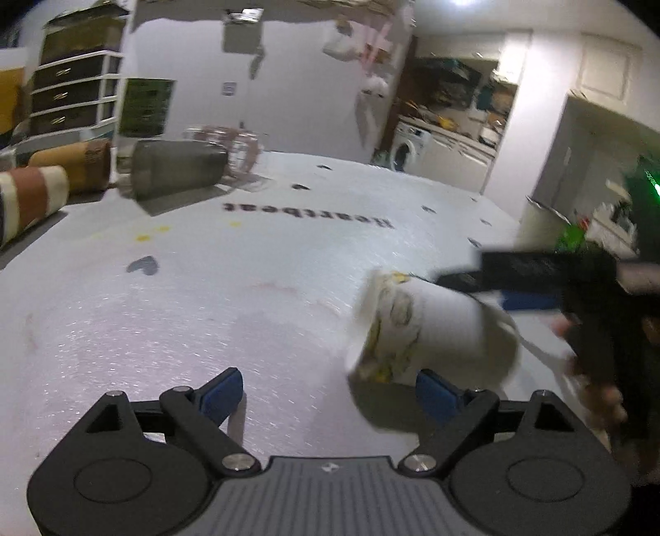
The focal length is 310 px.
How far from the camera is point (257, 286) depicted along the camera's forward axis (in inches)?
8.92

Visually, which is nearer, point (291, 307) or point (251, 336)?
point (251, 336)

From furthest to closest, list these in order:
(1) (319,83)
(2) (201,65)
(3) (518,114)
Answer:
(3) (518,114)
(1) (319,83)
(2) (201,65)

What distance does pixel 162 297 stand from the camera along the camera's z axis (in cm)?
19.3

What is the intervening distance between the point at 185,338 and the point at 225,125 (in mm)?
1132

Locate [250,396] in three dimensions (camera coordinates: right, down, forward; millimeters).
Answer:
(-41, 50, 153)

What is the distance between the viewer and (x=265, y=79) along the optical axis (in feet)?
3.025

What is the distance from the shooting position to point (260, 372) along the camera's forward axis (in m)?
0.167

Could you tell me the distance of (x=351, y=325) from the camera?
8.49 inches

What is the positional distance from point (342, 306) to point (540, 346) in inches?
8.03

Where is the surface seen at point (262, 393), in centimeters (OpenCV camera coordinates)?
(-3.5, 4.9, 15.6)

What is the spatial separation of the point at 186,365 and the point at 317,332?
8.7 cm

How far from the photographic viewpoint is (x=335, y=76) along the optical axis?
3.174 ft

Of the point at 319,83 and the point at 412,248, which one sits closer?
the point at 412,248

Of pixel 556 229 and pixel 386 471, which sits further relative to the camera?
pixel 556 229

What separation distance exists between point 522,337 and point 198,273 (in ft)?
0.968

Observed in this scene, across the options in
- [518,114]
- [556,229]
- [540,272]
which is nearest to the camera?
[540,272]

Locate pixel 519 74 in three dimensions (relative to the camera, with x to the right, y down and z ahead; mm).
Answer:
(1289, -1528, 1322)

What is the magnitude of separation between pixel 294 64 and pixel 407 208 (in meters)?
0.898

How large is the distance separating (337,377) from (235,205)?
25.0cm

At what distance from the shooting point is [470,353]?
14.1 cm

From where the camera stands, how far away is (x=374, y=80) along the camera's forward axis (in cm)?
97.9

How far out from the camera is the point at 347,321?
0.715 ft
